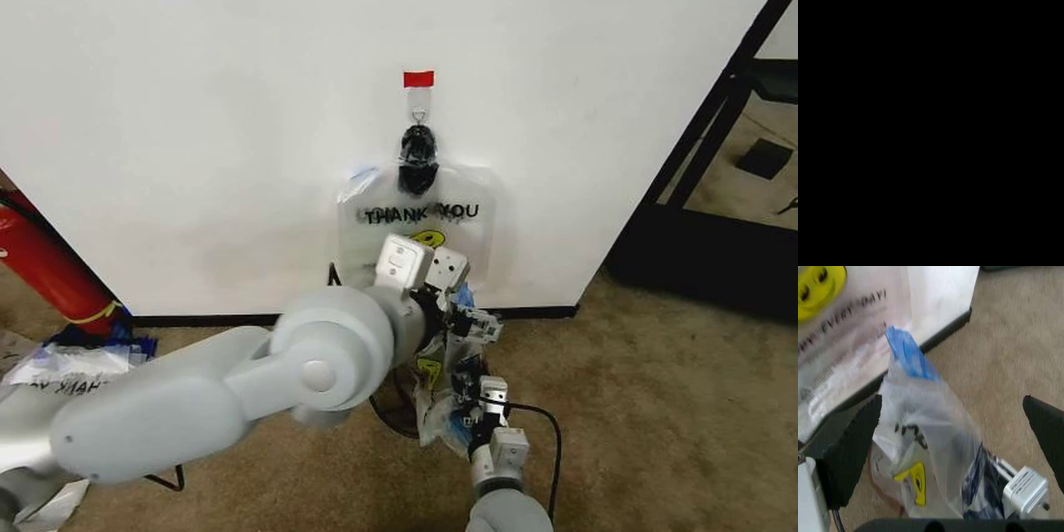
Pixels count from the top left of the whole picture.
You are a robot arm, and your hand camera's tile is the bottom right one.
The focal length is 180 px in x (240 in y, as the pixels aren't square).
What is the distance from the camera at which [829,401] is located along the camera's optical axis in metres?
0.388

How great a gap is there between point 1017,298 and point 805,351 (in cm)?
89.1

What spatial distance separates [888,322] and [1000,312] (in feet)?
1.989

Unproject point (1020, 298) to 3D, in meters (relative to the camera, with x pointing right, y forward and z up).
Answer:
(0.435, 0.859, 0.368)

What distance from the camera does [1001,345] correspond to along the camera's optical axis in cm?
75.1

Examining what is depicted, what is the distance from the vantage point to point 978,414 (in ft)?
2.088

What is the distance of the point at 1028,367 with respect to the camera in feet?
2.362

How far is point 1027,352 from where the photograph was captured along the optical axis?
748 millimetres

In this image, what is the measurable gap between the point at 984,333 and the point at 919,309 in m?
0.351

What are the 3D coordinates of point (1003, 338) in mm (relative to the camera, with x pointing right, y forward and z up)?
(314, 766, 196)

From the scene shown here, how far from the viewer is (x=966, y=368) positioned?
0.700 m

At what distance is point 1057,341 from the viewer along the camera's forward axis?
2.544 feet

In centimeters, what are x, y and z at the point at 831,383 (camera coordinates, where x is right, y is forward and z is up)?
(-20.7, 38.3, 2.5)

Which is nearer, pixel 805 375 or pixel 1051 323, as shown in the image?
pixel 805 375

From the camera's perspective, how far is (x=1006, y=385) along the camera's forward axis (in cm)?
68.5

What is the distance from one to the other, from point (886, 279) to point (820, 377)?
0.636 feet

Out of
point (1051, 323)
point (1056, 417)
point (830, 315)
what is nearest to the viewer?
point (1056, 417)

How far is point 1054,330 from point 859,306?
84.3cm

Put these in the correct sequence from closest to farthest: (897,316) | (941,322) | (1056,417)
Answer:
(1056,417) → (897,316) → (941,322)

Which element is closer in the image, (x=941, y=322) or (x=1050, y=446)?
(x=1050, y=446)

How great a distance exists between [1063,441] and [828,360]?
394 millimetres

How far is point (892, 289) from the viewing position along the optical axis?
362mm

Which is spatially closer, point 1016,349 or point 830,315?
point 830,315
